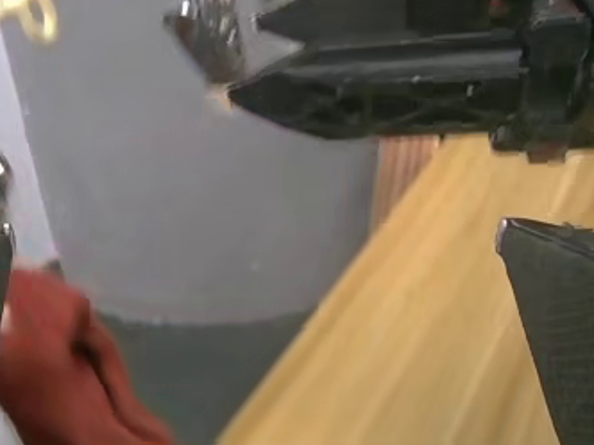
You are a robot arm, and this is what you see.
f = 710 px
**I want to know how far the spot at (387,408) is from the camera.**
382 mm

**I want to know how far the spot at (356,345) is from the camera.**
414 mm

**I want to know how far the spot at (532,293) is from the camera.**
105 mm

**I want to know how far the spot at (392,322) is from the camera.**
429 mm

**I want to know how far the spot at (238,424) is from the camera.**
366 mm

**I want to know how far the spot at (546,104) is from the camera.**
168 mm

